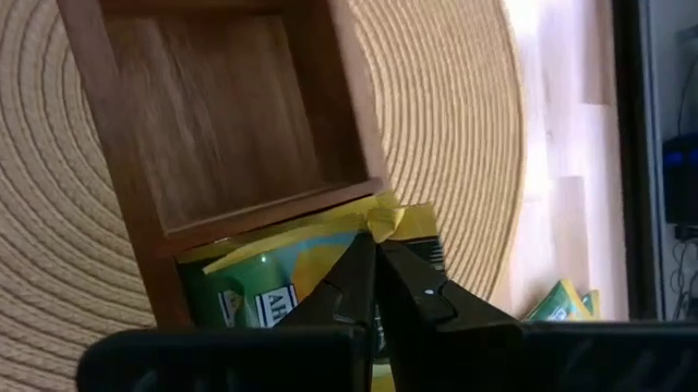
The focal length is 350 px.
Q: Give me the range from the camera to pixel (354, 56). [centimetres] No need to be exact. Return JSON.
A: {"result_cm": 17}
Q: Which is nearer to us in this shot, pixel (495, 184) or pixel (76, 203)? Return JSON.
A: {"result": "pixel (76, 203)"}
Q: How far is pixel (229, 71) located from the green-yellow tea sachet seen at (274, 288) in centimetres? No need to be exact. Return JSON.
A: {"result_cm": 9}
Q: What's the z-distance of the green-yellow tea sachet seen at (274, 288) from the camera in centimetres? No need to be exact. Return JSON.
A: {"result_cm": 11}
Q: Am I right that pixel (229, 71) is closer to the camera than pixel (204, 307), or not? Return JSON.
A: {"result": false}
